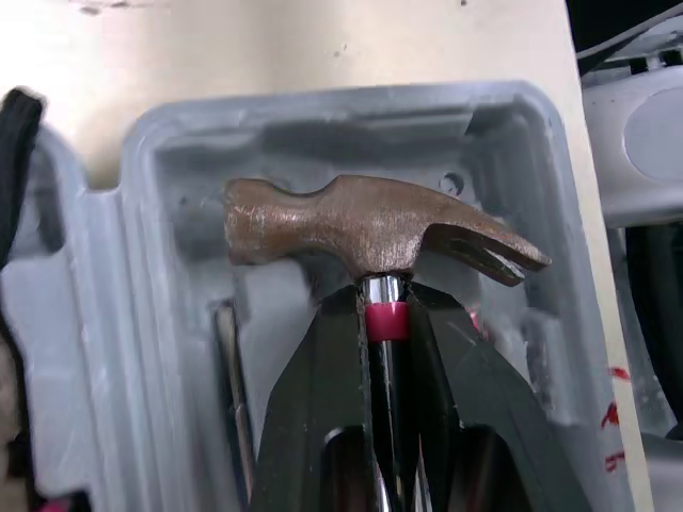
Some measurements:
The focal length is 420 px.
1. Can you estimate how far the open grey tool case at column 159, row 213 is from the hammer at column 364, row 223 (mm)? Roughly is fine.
48 mm.
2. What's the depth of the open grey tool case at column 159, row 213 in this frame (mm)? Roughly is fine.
98 mm.
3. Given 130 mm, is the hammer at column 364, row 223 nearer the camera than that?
Yes.
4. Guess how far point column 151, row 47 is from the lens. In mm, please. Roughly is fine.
118 mm.
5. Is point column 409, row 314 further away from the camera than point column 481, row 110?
No.
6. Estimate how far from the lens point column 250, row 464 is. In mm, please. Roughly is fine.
101 mm.
